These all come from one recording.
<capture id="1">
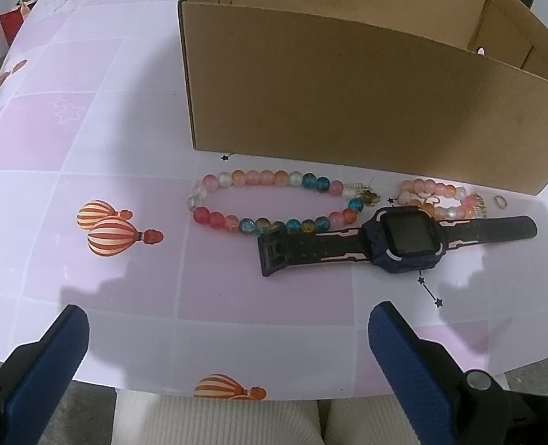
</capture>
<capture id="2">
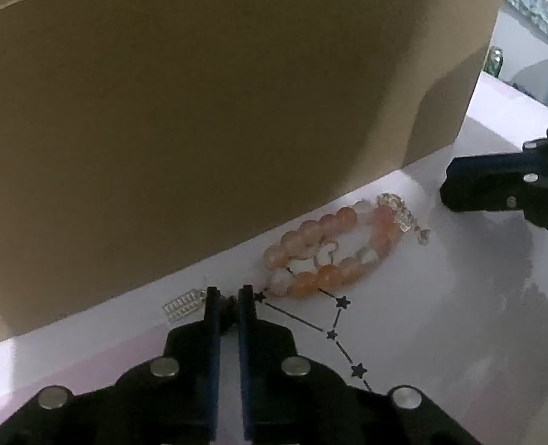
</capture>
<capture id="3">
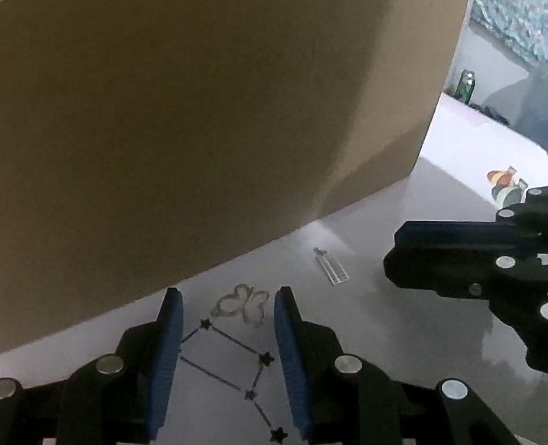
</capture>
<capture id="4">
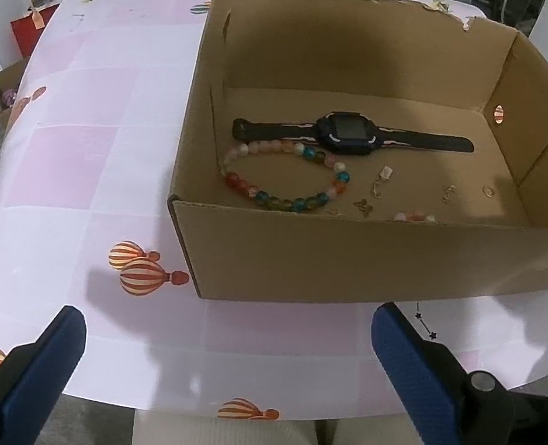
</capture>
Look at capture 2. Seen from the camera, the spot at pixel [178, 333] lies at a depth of 3.7 in.
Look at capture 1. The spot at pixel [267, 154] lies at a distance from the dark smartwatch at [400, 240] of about 4.3 in.
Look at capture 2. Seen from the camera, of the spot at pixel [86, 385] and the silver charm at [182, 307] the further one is the silver charm at [182, 307].
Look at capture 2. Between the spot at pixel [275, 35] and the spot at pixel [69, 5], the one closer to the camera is the spot at pixel [69, 5].
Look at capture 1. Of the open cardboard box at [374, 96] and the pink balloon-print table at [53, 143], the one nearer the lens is the open cardboard box.
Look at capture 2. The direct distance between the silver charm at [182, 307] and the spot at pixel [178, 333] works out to 1.5 in.
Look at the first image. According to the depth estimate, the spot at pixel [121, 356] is 6.8 in from the camera.
